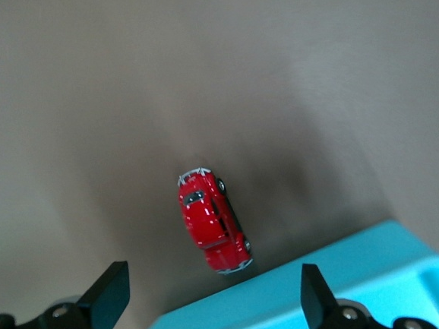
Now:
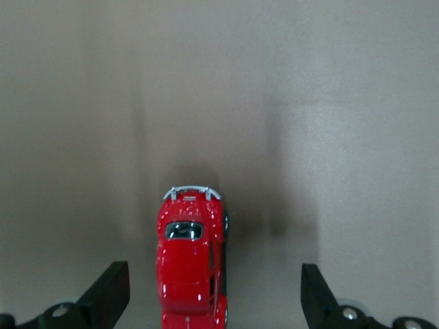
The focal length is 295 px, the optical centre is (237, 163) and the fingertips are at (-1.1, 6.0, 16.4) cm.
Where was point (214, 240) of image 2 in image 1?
[214, 198]
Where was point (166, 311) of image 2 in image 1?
[206, 252]
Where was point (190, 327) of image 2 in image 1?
[223, 257]
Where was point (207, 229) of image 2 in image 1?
[207, 193]
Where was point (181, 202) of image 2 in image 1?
[188, 183]
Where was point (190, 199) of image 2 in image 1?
[192, 179]
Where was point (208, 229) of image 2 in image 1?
[208, 193]
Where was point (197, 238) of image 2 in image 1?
[203, 201]
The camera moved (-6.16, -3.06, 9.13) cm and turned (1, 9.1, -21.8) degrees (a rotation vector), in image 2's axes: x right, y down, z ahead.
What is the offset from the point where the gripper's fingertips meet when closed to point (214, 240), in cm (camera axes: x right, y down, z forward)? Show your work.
Same point in image 1: (214, 198)
Lens distortion: small
Without the rotation = (214, 198) rotated by (-1, -9.1, 21.8) degrees = (154, 184)
Disparity in x = 154 − 214 = -60 px
Pixels from centre = 154 − 237 = -83 px
Depth = (focal length × move right − pixels from centre × move ahead) ÷ disparity = (295 × (-6.16) − (-83) × 9.13) ÷ (-60) = (-1817.2 − (-757.79)) ÷ (-60) = -1059.41 ÷ (-60) = 17.7 cm
Right of the camera = (x − centre x) × depth ÷ focal length = (214 − 237) × 17.7 ÷ 295 = -1.4 cm
Down from the camera = (y − centre y) × depth ÷ focal length = (240 − 163) × 17.7 ÷ 295 = 4.6 cm
From the fingertips = (right, down, depth) − fingertips = (-1.4, 4.6, 17.7) − (-1.1, 6.0, 16.4) = (-0.3, -1.4, 1.3) cm
Would closing now pinch that exact spot? maybe
